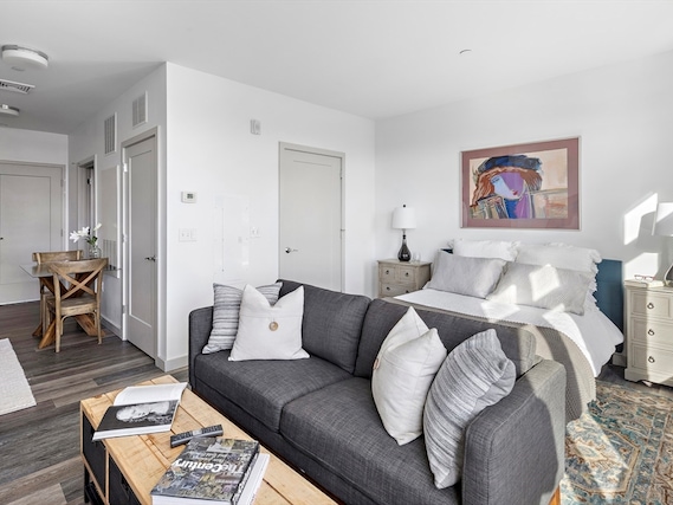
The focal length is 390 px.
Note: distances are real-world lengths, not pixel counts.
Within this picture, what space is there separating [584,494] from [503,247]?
2.42m

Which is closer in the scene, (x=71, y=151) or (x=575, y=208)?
(x=575, y=208)

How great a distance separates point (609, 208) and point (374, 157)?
2.82 meters

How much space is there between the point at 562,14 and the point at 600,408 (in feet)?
8.59

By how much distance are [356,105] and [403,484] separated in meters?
4.16

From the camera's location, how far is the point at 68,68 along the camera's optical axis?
3.47m

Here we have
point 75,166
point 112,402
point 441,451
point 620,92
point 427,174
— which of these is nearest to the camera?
point 441,451

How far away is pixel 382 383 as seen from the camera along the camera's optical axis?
5.27ft

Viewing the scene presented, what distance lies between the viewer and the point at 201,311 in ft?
8.32

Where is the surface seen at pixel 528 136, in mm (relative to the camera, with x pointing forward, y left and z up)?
(3963, -1913, 1158)

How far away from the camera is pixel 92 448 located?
163cm

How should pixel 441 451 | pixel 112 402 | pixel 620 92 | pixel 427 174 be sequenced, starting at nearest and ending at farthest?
1. pixel 441 451
2. pixel 112 402
3. pixel 620 92
4. pixel 427 174

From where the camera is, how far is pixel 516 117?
4038 millimetres

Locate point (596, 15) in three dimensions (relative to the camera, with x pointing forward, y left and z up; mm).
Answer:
(2636, -1724, 1568)

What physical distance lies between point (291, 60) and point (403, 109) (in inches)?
74.6

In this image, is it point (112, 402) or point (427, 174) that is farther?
point (427, 174)

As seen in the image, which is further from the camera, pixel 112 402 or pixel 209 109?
pixel 209 109

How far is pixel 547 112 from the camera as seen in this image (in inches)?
151

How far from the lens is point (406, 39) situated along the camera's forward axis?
9.66 ft

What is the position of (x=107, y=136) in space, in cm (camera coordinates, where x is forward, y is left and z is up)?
(451, 265, 134)

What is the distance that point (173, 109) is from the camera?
3358 millimetres

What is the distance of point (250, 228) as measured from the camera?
399 cm

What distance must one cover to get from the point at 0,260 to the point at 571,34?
7468mm
